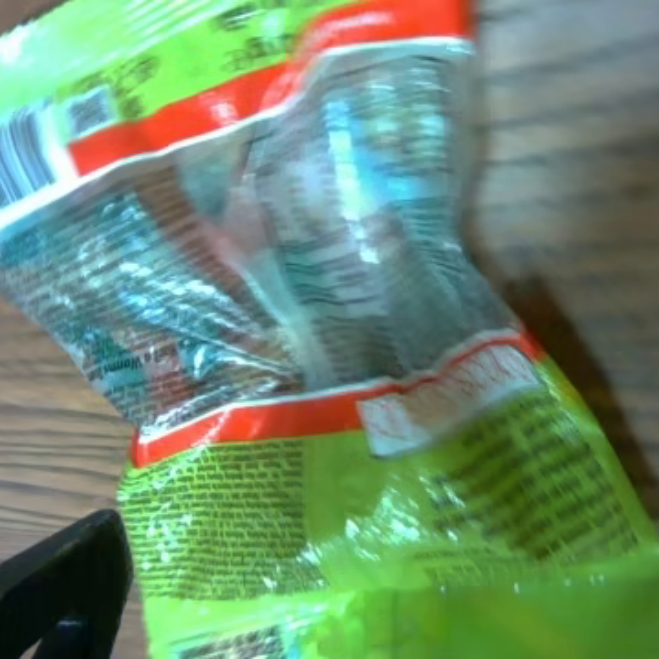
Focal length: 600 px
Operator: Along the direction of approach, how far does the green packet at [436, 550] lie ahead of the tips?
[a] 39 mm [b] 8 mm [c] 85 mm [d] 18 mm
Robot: d
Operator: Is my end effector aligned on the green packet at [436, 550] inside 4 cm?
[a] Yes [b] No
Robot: a
